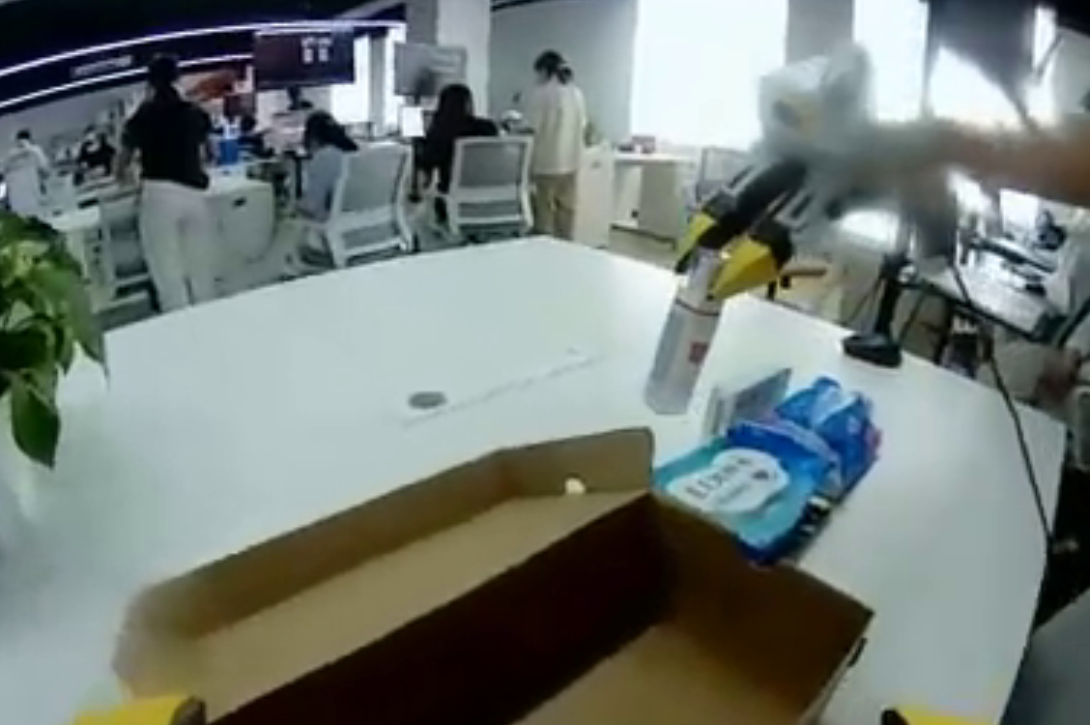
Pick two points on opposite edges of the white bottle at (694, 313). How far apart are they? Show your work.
Physical span ~ 11.7 cm
Endpoints: (661, 413), (714, 254)
Span in the image = sqrt((714 - 661)**2 + (413 - 254)**2) = 168 px
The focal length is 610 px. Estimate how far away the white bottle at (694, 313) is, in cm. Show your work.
Distance from the camera = focal length * physical span / span in the image = 610 * 11.7 / 168 = 42.5 cm
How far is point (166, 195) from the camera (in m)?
2.121
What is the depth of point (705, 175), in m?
4.371
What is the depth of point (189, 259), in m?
2.343
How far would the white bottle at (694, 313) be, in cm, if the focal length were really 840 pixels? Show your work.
Distance from the camera = focal length * physical span / span in the image = 840 * 11.7 / 168 = 58.5 cm
